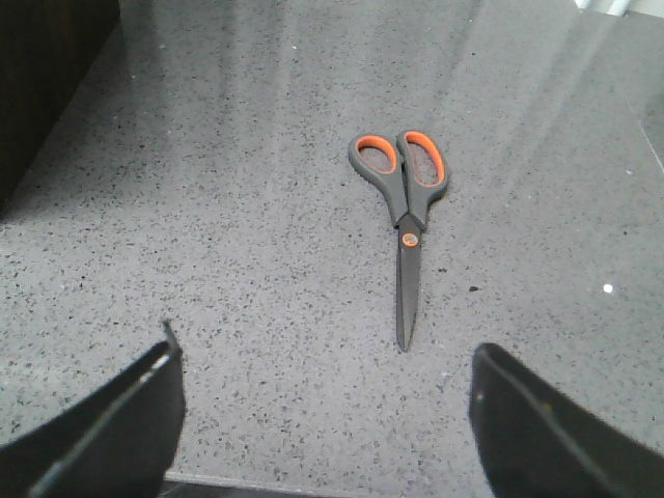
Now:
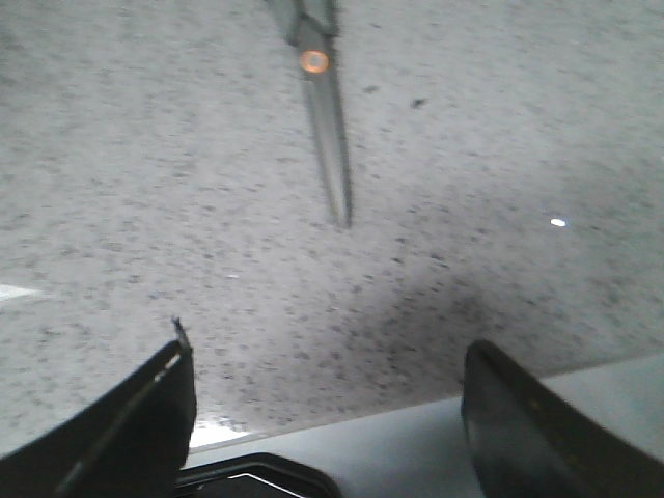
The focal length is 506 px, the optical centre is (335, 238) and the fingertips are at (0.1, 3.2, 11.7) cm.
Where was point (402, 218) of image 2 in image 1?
[447, 358]
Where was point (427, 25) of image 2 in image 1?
[487, 247]
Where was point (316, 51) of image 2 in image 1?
[413, 234]
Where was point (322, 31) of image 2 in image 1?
[419, 226]
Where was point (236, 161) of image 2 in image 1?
[337, 282]
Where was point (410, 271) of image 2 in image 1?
[447, 398]
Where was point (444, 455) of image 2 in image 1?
out of view
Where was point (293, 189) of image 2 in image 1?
[372, 312]
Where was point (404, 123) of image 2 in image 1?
[460, 298]
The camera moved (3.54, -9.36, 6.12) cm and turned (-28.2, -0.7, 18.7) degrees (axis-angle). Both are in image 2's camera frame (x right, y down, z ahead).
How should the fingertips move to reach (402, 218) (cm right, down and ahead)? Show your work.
Match in image 1: (447, 358)
Lens distortion: small
Without the rotation = (447, 358) rotated by (28.2, 0.7, -18.7) degrees = (448, 63)
Parallax in y = 63 - 218 = -155 px
Pixels from centre = 63 - 238 = -175 px
Depth = (focal length * move down - pixels from centre * move ahead) / parallax = (506 * (-9.36) - (-175) * 6.12) / (-155) = (-4736.16 - (-1071)) / (-155) = -3665.16 / (-155) = 23.6 cm
Right of the camera = (x - centre x) * depth / focal length = (402 - 335) * 23.6 / 506 = 3.1 cm
Down from the camera = (y - centre y) * depth / focal length = (218 - 238) * 23.6 / 506 = -0.9 cm
From the fingertips = (right, down, depth) - fingertips = (3.1, -0.9, 23.6) - (0.1, 3.2, 11.7) = (3.0, -4.1, 11.9) cm
Between the fingers? no
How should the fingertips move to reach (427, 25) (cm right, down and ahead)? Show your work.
Match in image 1: (487, 247)
Lens distortion: small
Without the rotation = (487, 247) rotated by (28.2, 0.7, -18.7) degrees = (466, -80)
Parallax in y = -80 - 25 = -105 px
Pixels from centre = -80 - 238 = -318 px
Depth = (focal length * move down - pixels from centre * move ahead) / parallax = (506 * (-9.36) - (-318) * 6.12) / (-105) = (-4736.16 - (-1946.16)) / (-105) = -2790 / (-105) = 26.6 cm
Right of the camera = (x - centre x) * depth / focal length = (427 - 335) * 26.6 / 506 = 4.8 cm
Down from the camera = (y - centre y) * depth / focal length = (25 - 238) * 26.6 / 506 = -11.2 cm
From the fingertips = (right, down, depth) - fingertips = (4.8, -11.2, 26.6) - (0.1, 3.2, 11.7) = (4.7, -14.4, 14.9) cm
Between the fingers? no
